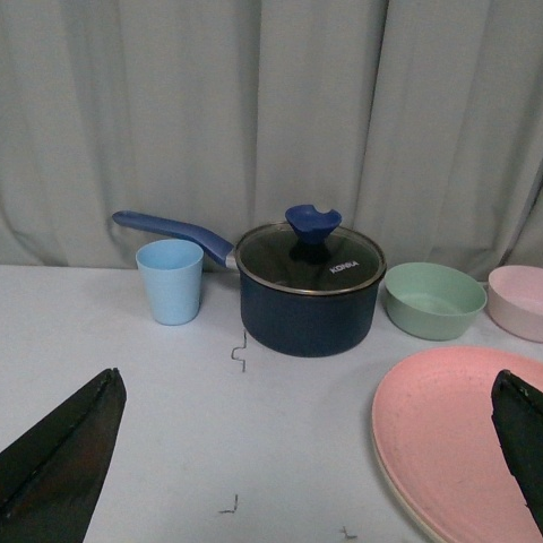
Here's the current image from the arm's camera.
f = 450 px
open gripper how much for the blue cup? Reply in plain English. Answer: It measures about 6.4 cm.
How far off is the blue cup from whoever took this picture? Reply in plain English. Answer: I'd say 51.3 cm.
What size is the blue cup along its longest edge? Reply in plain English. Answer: Roughly 10.3 cm at its longest.
